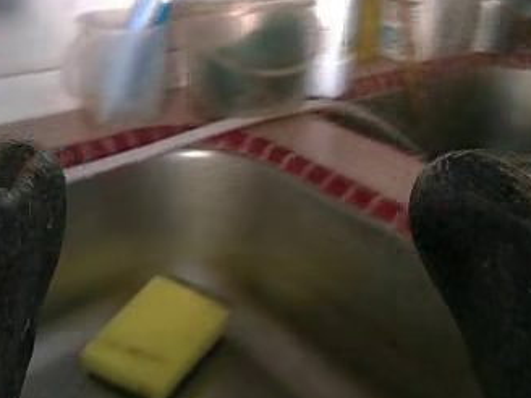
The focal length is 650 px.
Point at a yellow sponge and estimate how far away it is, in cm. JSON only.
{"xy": [159, 335], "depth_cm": 47.6}
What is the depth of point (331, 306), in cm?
44.9
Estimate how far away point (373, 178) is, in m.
0.440
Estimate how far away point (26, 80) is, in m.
0.498
